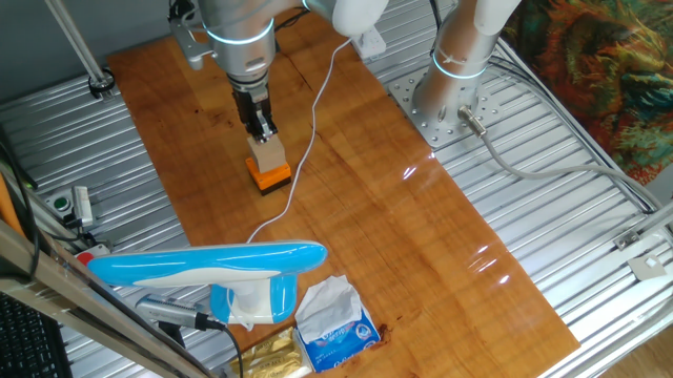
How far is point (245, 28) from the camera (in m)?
0.66
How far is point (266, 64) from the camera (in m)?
0.74
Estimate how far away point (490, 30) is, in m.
0.97
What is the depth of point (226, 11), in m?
0.63
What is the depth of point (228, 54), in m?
0.71
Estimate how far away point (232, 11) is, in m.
0.63
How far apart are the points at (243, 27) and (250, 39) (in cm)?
2.6
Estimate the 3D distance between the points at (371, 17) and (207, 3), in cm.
21.7
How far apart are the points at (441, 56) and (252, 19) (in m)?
0.54
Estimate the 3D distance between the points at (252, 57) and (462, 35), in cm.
48.1
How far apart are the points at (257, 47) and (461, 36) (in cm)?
47.8
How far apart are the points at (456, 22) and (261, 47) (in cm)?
46.3
